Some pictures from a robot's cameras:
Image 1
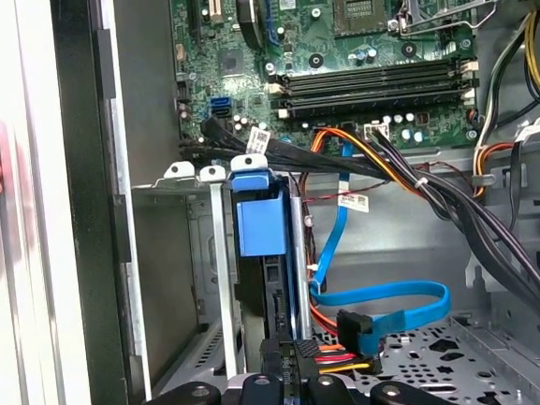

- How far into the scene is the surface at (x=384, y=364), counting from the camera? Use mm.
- About 250 millimetres.
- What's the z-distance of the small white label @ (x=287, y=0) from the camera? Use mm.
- About 313 millimetres.
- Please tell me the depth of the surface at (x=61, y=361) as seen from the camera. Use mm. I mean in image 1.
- About 356 millimetres.
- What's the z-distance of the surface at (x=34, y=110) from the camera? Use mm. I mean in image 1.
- About 356 millimetres.
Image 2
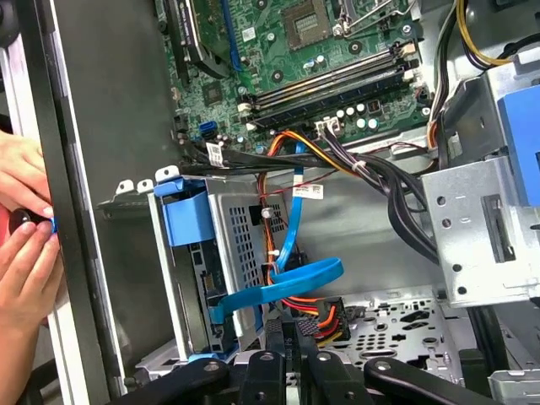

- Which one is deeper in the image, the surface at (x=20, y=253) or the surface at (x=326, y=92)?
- The surface at (x=20, y=253).
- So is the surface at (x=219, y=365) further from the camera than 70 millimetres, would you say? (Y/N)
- Y.
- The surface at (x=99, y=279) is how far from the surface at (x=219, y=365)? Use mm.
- About 141 millimetres.
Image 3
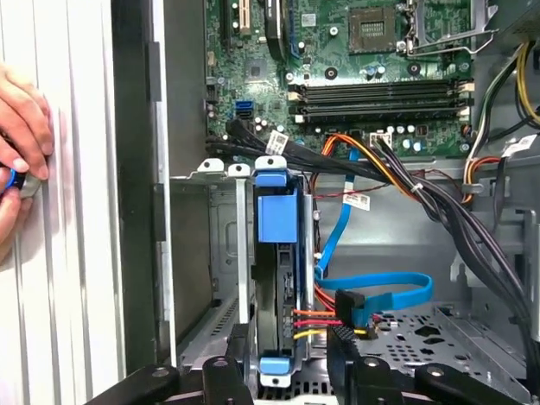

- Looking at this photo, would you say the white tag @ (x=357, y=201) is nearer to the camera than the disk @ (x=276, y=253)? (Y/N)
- N.
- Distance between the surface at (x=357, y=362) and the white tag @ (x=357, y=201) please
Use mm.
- About 182 millimetres.
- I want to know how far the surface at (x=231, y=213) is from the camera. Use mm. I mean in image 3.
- About 348 millimetres.
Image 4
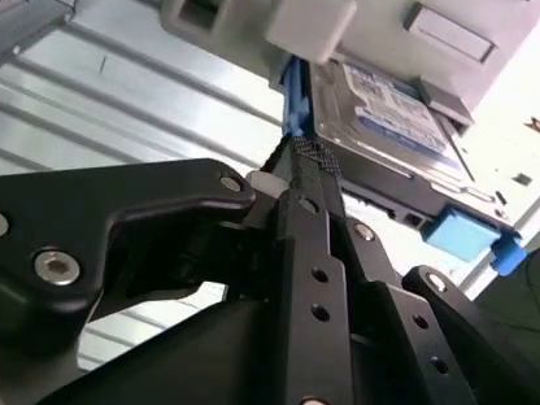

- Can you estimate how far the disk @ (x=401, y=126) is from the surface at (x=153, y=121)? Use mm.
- About 192 millimetres.
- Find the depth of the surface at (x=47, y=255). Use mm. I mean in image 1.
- About 356 millimetres.
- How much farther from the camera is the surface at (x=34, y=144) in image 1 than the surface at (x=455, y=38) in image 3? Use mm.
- 64 millimetres.
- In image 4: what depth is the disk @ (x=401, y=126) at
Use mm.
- About 262 millimetres.
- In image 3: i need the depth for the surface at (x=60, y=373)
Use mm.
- About 381 millimetres.
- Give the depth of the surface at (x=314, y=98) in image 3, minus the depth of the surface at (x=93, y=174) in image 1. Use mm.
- 151 millimetres.
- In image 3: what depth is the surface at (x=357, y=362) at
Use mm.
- About 111 millimetres.
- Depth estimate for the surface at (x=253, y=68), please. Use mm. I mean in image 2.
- About 330 millimetres.
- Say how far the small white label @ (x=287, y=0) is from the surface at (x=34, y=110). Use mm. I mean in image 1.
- About 259 millimetres.
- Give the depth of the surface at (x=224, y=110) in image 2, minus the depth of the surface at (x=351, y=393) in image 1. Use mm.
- 233 millimetres.
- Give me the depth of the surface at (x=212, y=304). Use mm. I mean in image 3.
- About 339 millimetres.
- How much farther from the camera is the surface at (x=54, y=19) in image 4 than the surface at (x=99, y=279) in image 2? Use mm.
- 90 millimetres.
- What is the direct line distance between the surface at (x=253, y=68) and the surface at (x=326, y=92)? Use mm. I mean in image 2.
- About 81 millimetres.
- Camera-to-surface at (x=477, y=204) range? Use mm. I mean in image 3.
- About 291 millimetres.
